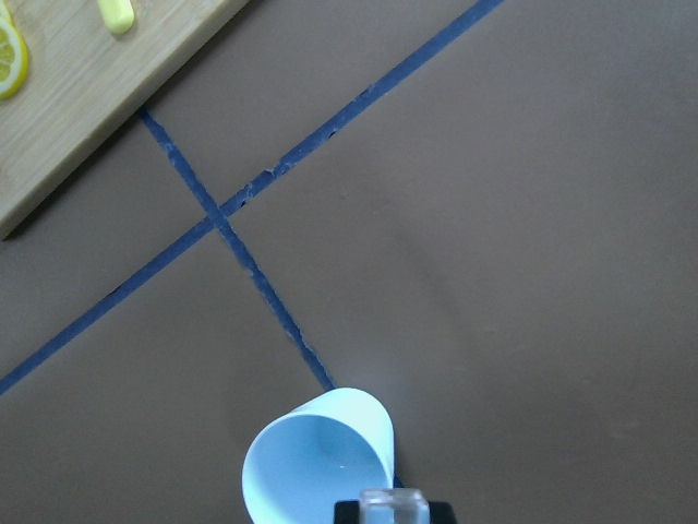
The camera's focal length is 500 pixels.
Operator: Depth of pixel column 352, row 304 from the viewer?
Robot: Roughly 0.328 m.
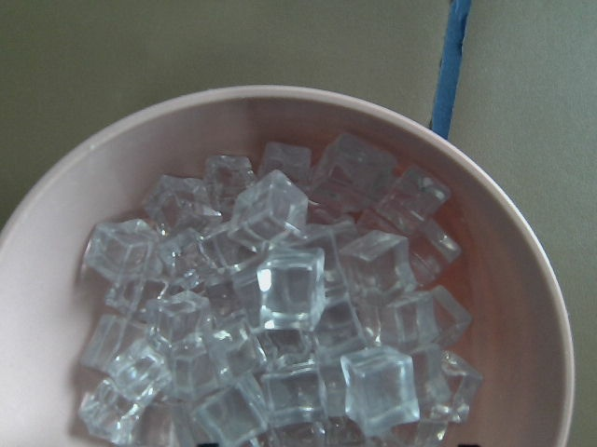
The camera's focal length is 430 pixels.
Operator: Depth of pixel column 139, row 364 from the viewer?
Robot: Roughly 0.186 m.
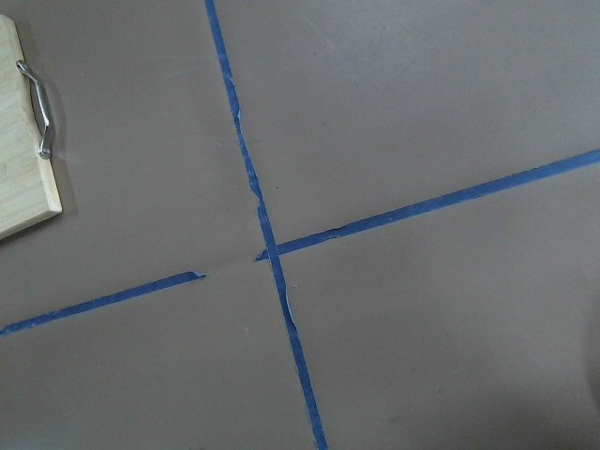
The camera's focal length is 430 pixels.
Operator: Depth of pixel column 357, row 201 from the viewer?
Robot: Roughly 0.393 m.
